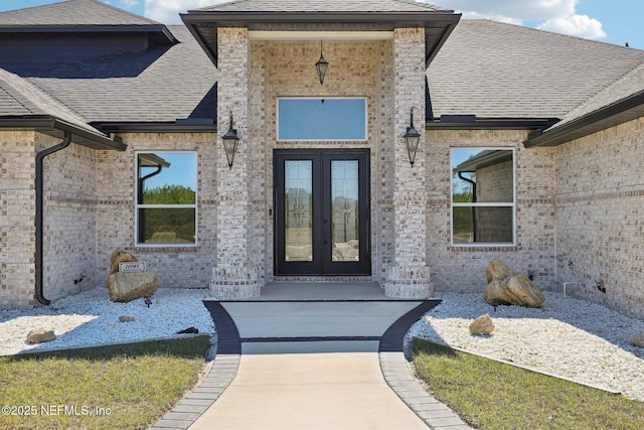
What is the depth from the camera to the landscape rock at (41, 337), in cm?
680.5
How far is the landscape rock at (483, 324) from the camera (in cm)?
710.2
